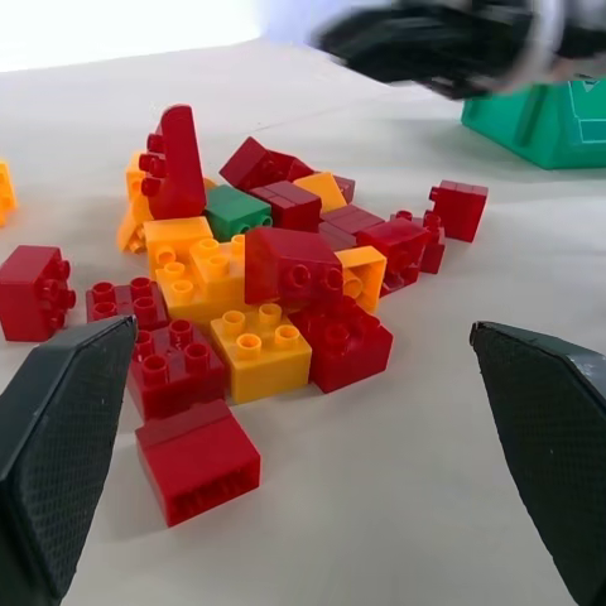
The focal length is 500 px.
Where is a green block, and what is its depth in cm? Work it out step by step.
Location: (237, 208)
Edge pixels: (207, 218), (259, 199)
Apparent span = √((259 - 207)² + (218 - 199)²) = 55 px
Actual span ≈ 3.0 cm
Depth = focal length · actual span / apparent span = 500 · 3.0 / 55 = 27.3 cm
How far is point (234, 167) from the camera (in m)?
0.312
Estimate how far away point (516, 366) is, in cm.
8.5
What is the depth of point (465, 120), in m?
0.517
